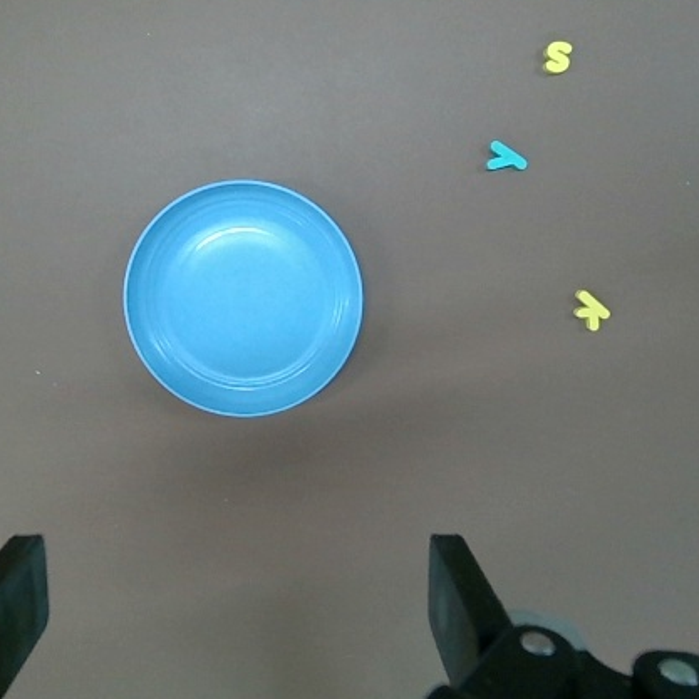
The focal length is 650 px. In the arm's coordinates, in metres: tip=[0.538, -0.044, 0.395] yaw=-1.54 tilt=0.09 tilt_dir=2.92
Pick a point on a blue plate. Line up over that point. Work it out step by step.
Blue plate: pixel (243, 295)
Where the gripper would land: (278, 296)
Gap right in the image ≈ -0.029 m
Gap up in the image ≈ 0.001 m
Image right, in the arm's axes = (cos(yaw), sin(yaw)) = (cos(-1.54), sin(-1.54)) = (0.031, -1.000)
Image up, in the arm's axes = (-sin(yaw), cos(yaw)) = (1.000, 0.031)
Move = gap right × image right + gap up × image up = -0.029 × (0.031, -1.000) + 0.001 × (1.000, 0.031) = (0.000, 0.029) m
New position = tip + move = (0.538, -0.044) + (0.000, 0.029) = (0.538, -0.015) m
Length of the move = √(0.000² + 0.029²) = 0.029 m
Lined up before the move (within 0.02 m)? 0.029 ≥ 0.02, so no
